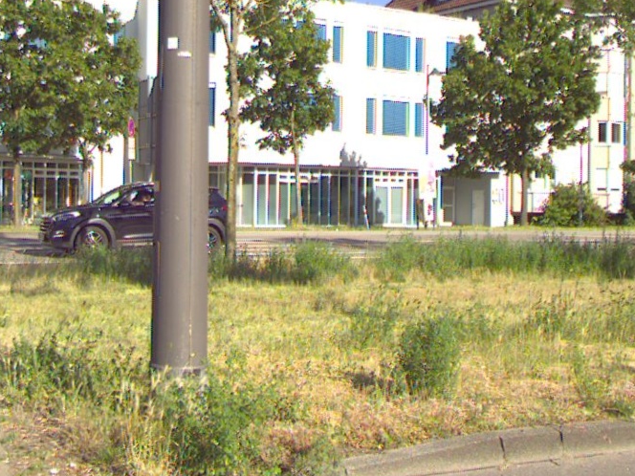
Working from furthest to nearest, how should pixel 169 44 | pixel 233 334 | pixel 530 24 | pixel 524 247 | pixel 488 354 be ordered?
pixel 530 24
pixel 524 247
pixel 233 334
pixel 488 354
pixel 169 44

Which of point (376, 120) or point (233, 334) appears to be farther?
point (376, 120)

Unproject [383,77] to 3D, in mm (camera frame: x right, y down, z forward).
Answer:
(3258, -7950, 49032)

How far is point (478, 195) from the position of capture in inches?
2179

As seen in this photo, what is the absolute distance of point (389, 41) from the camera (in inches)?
1944

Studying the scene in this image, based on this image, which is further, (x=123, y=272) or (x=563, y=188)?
(x=563, y=188)

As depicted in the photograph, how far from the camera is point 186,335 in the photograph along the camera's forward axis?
17.3ft

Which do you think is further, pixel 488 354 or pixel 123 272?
pixel 123 272

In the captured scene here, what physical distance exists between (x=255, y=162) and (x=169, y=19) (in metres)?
49.7

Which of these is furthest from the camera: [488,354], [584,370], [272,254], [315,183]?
[315,183]

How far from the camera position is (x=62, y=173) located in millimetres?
44337

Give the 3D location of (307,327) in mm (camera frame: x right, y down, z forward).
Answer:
(-111, 748, 8392)

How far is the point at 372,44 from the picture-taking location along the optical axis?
159ft

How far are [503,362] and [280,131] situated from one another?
97.8ft

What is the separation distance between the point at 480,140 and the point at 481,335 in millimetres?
32054

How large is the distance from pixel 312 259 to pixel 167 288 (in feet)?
32.2

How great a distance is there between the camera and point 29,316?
959 cm

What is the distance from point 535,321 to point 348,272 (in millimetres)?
6361

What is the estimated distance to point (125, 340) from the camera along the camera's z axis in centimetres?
798

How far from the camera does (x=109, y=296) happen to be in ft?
37.0

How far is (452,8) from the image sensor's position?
59.3 m

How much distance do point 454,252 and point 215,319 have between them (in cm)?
826

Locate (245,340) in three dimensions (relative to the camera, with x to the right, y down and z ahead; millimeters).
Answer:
(-631, 845, 8093)
